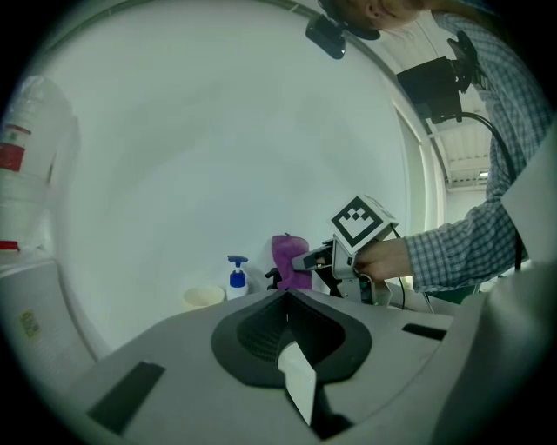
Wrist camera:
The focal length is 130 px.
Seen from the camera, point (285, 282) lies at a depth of 10 in.
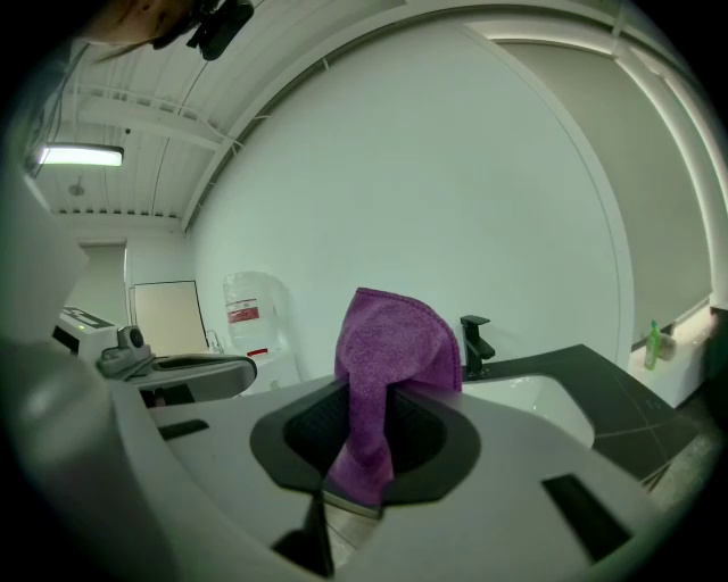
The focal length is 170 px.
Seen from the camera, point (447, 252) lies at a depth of 21 in.
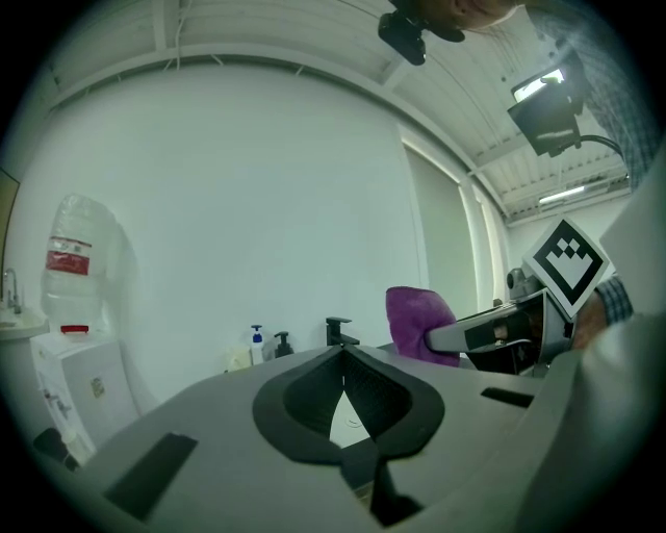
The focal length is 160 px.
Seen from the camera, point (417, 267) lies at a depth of 37 in.
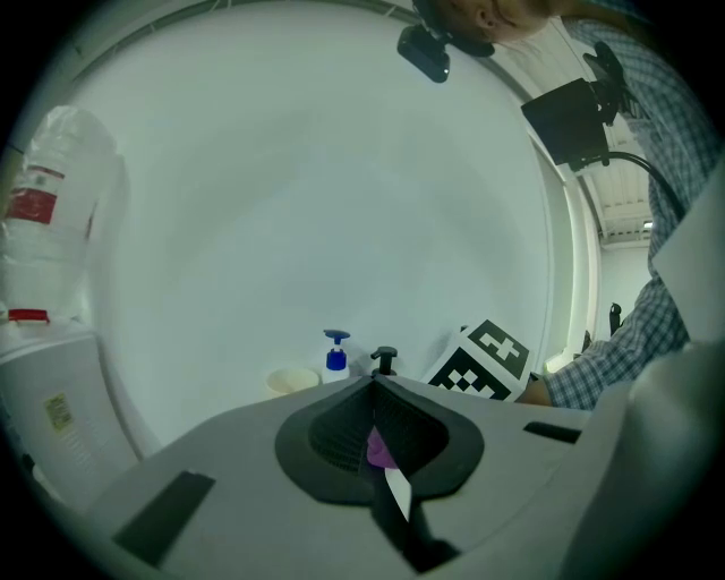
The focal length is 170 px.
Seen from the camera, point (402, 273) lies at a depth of 13 in.
